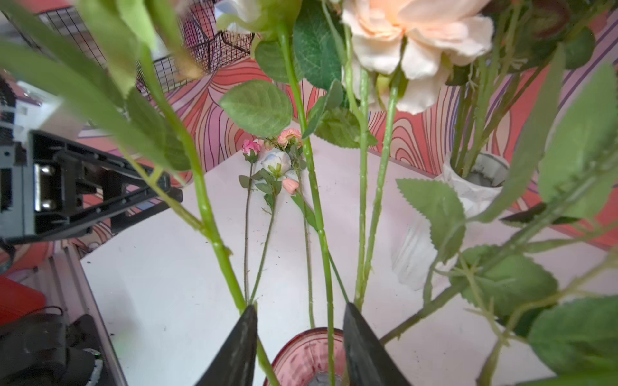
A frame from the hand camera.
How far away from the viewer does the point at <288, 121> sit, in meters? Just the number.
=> 0.132
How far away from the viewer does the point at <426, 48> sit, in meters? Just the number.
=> 0.088
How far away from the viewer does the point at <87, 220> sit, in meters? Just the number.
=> 0.150
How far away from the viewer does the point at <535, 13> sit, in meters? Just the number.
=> 0.119
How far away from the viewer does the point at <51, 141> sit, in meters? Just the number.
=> 0.146
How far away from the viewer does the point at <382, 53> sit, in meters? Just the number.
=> 0.090
